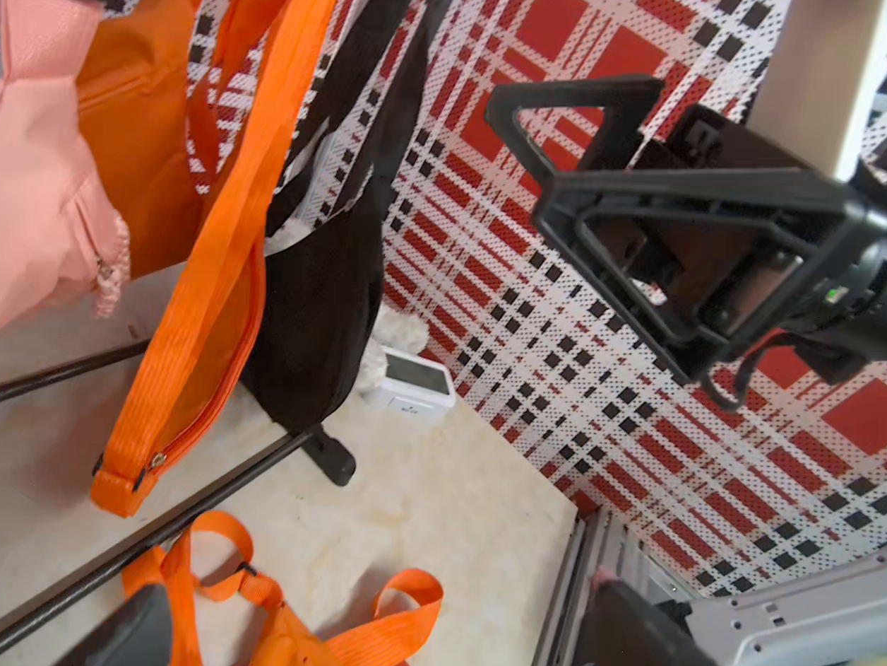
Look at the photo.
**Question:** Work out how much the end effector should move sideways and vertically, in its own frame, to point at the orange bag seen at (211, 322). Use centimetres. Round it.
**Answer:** left: 10 cm; down: 4 cm

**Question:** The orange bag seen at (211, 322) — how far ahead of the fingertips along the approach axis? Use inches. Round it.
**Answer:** 8 in

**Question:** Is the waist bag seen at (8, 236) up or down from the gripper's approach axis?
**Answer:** up

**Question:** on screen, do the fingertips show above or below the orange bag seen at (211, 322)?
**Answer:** below

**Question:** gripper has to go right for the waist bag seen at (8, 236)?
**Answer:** no

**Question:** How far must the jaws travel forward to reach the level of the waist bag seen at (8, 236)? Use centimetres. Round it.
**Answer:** 15 cm

